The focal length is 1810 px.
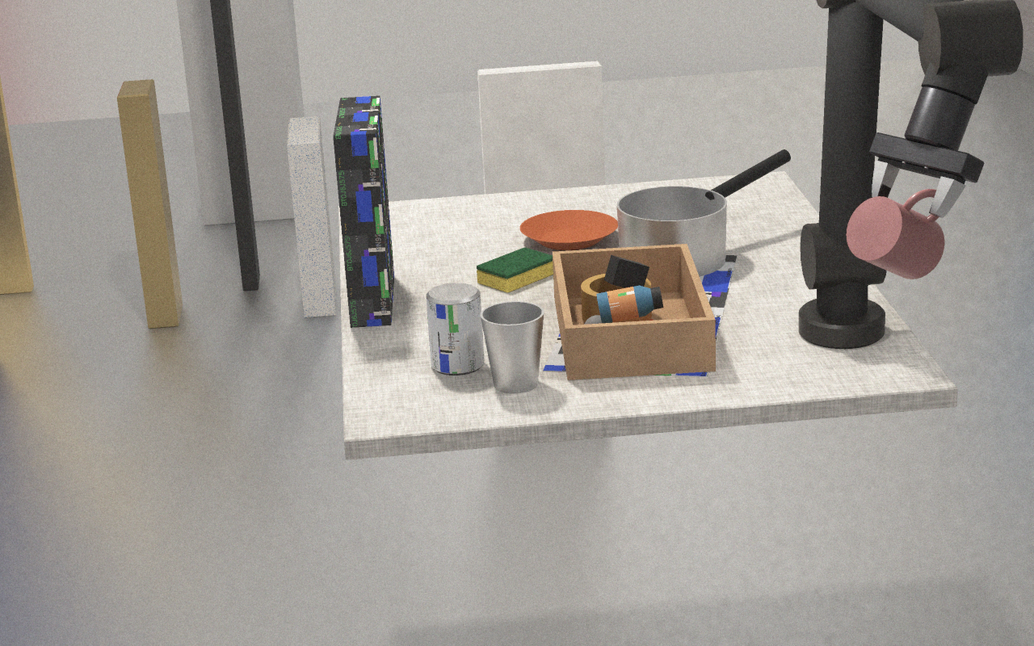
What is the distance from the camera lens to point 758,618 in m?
3.407

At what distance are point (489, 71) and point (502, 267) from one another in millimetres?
1201

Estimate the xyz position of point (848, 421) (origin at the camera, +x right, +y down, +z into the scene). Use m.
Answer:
(0.763, 0.226, 4.171)

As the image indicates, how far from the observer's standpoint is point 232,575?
365.2cm

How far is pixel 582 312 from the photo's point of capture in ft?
8.565

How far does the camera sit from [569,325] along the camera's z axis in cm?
241.6

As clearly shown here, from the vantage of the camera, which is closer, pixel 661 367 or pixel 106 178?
pixel 661 367

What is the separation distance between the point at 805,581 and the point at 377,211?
1377 millimetres

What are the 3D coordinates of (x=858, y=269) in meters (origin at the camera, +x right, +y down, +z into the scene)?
(0.463, -0.073, 2.457)

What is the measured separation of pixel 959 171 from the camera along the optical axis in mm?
2108

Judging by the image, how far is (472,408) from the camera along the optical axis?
7.764 ft

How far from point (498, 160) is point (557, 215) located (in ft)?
3.142

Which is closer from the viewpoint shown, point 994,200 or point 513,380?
point 513,380

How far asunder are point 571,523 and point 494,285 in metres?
1.138

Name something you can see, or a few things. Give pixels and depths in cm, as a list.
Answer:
- pot (687, 206): 288.2 cm
- bottle (628, 303): 247.8 cm

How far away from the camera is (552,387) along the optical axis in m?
2.418

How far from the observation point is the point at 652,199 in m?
2.880
